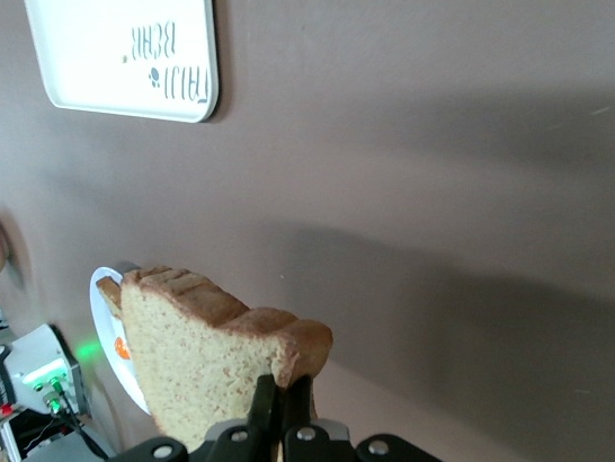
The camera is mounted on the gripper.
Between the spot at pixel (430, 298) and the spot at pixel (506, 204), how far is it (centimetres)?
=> 8.0 centimetres
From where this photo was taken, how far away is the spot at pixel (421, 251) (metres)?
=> 0.278 metres
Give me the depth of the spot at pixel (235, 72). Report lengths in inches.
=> 13.9 inches
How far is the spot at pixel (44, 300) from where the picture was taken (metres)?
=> 1.011 metres
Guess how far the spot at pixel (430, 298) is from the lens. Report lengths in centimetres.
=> 28.2 centimetres
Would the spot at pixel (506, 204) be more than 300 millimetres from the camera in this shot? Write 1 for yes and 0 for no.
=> 0
